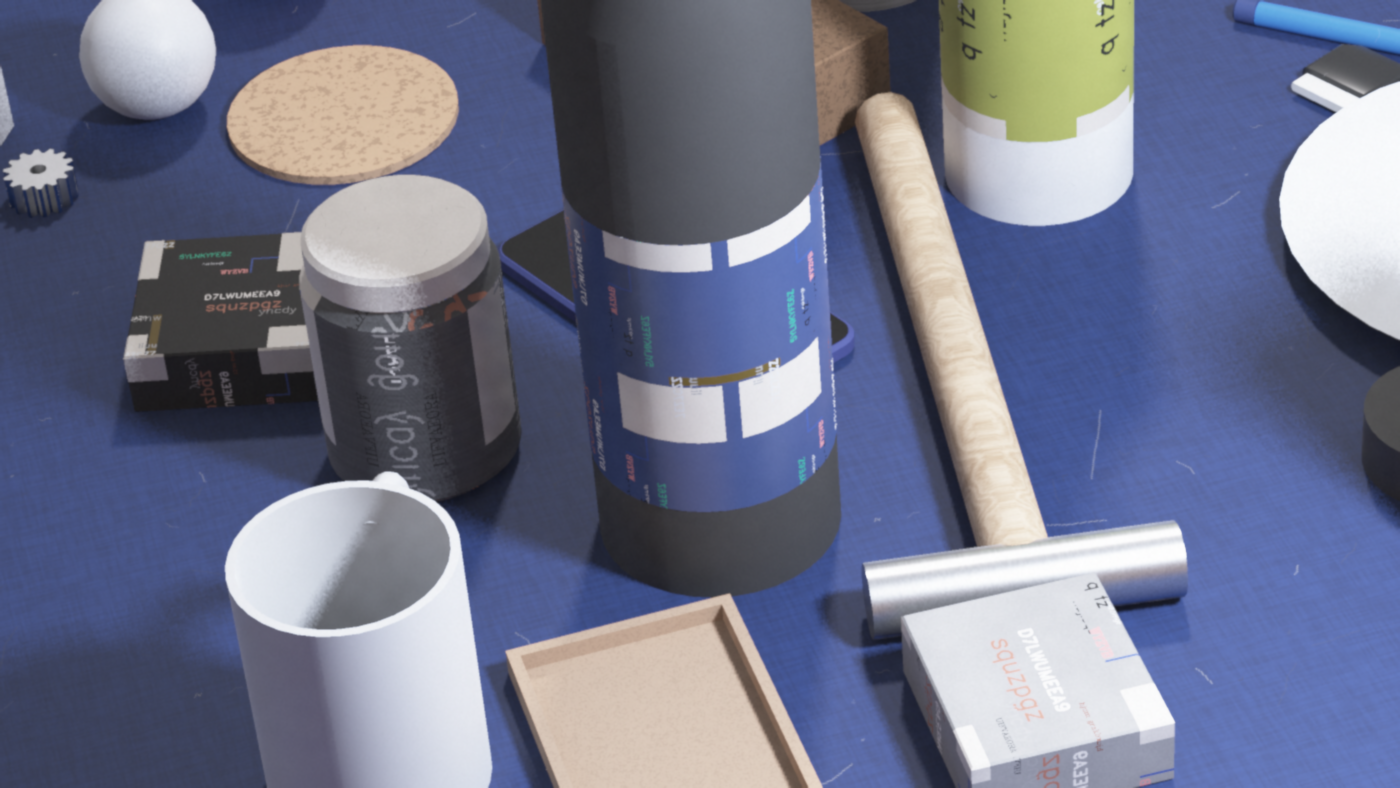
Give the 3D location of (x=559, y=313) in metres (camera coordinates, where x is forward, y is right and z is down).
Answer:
(1.456, -0.055, -0.031)

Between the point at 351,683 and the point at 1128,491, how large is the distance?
0.319m

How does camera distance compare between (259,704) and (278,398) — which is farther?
(278,398)

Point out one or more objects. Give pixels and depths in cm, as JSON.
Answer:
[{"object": "jar", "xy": [409, 335], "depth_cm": 131.6}, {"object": "mug", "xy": [366, 677], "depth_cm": 118.1}]

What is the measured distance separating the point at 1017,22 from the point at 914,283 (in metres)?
0.107

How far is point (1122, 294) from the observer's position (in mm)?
1441

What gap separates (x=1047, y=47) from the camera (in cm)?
142.7

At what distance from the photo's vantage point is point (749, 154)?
3.960 ft

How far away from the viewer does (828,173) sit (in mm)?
1517

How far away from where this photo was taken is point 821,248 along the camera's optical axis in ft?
4.147

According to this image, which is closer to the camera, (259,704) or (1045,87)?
(259,704)

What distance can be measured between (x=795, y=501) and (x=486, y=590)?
0.385 ft

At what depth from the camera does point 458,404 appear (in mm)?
1341

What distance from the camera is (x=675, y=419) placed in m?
1.270

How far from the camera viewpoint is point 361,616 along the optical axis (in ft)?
4.139

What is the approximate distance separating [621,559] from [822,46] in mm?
285

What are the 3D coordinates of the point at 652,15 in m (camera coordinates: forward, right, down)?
(1.173, -0.015, -0.119)
